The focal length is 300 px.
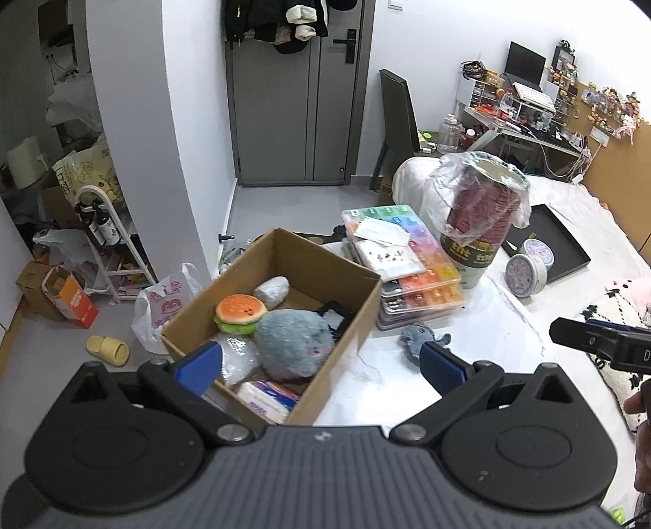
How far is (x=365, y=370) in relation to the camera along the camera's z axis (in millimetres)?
368

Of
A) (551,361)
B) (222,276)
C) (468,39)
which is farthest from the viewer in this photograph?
(468,39)

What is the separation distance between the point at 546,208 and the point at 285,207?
57.02 inches

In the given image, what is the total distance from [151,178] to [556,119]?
2.489 meters

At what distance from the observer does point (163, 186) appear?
0.878 meters

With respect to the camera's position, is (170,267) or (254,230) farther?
(254,230)

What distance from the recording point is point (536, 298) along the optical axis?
80.6cm

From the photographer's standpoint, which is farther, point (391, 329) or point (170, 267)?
point (170, 267)

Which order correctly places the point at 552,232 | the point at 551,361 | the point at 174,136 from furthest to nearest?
the point at 552,232
the point at 174,136
the point at 551,361

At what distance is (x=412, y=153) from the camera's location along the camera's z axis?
142.7 cm

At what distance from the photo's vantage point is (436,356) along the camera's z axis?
0.118 m

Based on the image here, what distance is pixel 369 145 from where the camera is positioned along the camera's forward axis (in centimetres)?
182.0

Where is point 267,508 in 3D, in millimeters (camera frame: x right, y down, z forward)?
(-9, 39, 38)

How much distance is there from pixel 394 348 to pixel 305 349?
156 millimetres

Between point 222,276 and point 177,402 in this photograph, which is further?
point 222,276

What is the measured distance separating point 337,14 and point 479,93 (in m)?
0.949

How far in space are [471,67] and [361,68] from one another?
2.280 ft

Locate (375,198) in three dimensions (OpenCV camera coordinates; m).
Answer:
(0.353, -0.480, 1.921)

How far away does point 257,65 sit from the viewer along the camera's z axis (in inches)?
53.96

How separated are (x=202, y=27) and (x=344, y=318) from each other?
1209mm

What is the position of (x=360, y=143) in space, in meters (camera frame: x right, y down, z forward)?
(0.250, -0.825, 1.815)

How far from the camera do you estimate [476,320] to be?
1.413 feet

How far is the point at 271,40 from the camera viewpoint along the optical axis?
1.151 meters
